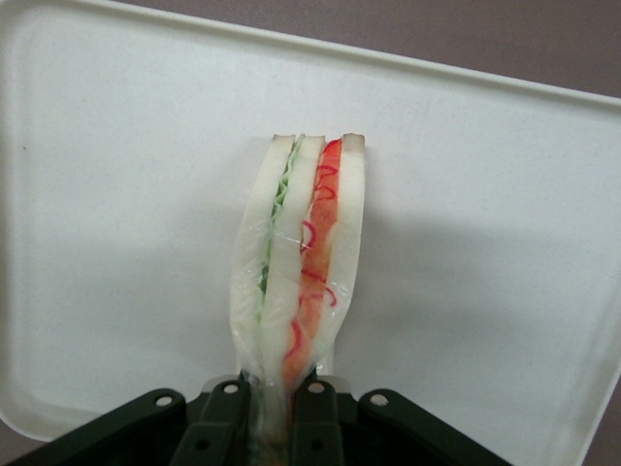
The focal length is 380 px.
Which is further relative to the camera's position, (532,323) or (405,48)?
(532,323)

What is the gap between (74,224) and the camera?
0.727 ft

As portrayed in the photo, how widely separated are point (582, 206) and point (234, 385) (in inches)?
8.15

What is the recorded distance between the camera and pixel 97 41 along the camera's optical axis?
0.197 meters

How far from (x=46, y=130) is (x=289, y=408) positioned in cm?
20.4

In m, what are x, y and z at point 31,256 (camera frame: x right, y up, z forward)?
(-0.171, -0.011, 0.227)

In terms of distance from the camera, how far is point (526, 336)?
0.227 m

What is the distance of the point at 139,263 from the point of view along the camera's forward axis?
0.226m

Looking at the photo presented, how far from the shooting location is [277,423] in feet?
0.369

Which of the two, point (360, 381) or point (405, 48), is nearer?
point (405, 48)

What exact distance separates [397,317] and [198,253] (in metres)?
0.125

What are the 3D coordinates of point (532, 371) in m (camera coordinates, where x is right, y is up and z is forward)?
(0.136, -0.083, 0.233)

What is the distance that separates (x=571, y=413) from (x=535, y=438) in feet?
0.091

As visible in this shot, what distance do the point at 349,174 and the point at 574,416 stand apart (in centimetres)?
22.6

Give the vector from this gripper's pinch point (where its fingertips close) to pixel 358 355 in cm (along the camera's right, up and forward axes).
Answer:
(4.0, -2.1, 7.1)

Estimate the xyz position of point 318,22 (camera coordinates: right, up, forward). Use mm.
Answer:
(3, 110, 192)

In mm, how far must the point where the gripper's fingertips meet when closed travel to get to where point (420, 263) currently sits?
101

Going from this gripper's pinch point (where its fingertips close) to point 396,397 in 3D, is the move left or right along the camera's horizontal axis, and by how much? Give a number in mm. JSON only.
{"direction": "right", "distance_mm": 37}

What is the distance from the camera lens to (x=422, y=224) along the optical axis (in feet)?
0.702

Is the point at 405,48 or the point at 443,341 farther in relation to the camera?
the point at 443,341

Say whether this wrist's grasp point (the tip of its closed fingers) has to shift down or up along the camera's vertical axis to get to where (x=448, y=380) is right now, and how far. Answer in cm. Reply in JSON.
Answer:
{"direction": "down", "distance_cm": 3.7}

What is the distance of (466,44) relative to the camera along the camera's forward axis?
19.2cm

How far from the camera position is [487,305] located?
0.734 ft

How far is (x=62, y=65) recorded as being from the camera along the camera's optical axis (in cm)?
20.1

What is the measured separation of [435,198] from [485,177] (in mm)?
29
